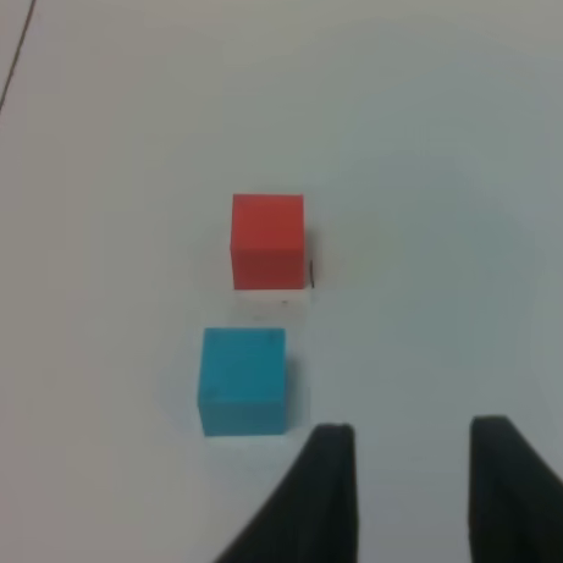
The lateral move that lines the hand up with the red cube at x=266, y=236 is 0.06 metres left.
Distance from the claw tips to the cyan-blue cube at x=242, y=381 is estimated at 0.25 metres.
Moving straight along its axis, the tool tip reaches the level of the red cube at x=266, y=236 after 0.29 metres.
